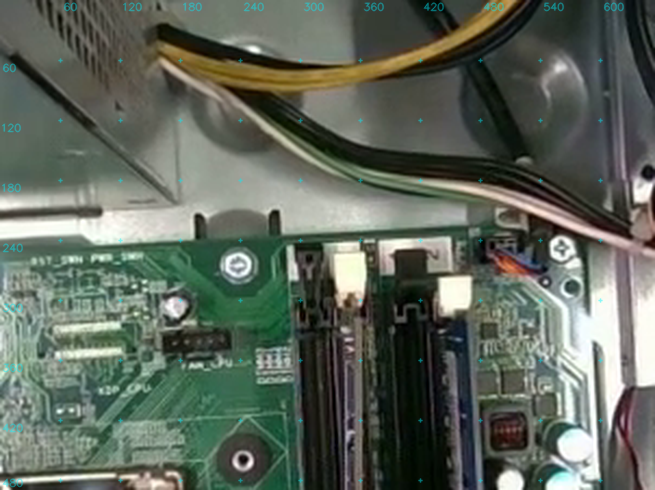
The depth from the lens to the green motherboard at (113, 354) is 7.4 in.
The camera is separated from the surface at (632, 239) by 7.3 in.
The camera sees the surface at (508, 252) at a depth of 7.4 in.
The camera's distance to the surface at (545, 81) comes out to 8.3 in.
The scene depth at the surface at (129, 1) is 5.7 in.
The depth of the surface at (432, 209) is 7.9 in.
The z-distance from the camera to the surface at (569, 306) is 7.7 in.
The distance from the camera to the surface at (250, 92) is 7.2 in.
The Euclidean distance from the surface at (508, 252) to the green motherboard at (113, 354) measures 3.5 in.
